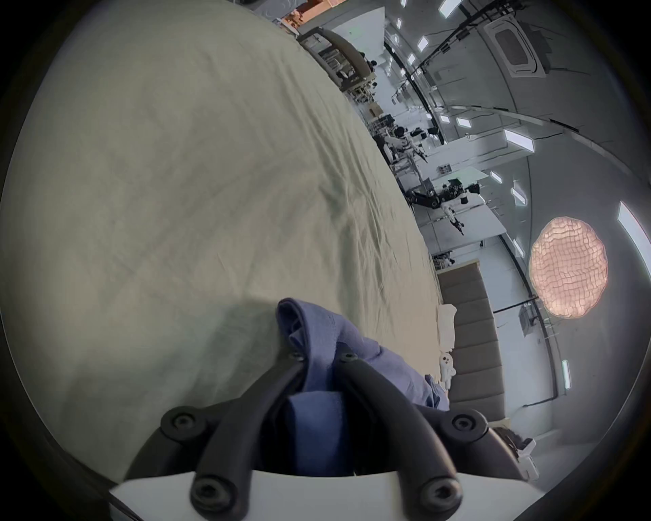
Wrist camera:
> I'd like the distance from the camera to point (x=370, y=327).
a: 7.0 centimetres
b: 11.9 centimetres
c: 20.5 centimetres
c
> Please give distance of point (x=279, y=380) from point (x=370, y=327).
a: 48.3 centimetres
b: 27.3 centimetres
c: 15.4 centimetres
c
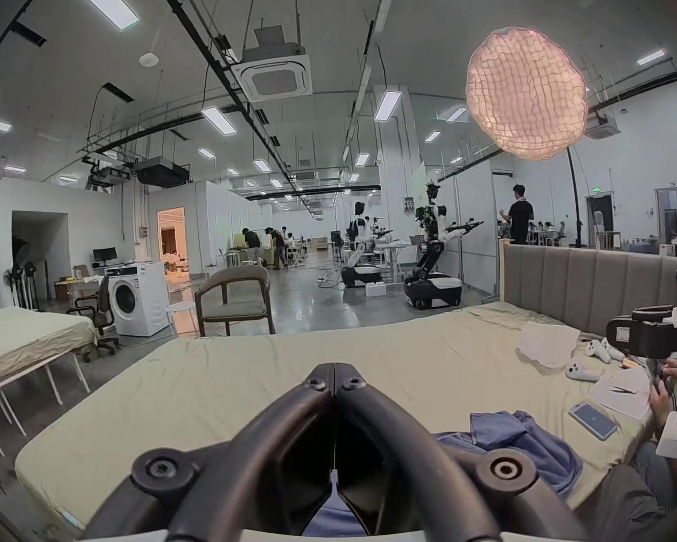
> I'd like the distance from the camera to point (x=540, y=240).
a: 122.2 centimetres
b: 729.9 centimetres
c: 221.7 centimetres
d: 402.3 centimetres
b
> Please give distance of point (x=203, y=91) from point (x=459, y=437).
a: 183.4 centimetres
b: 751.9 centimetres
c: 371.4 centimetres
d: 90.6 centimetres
b
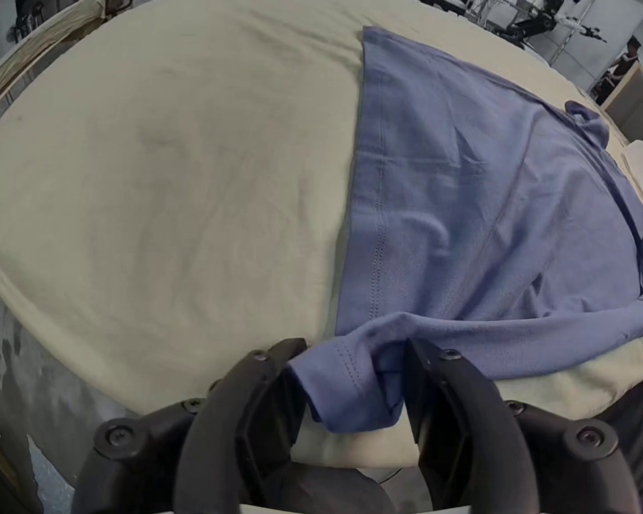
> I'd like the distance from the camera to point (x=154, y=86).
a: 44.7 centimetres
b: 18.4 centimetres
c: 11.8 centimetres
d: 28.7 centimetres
b
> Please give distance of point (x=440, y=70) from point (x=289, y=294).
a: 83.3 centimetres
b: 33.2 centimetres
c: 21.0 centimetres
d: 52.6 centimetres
b
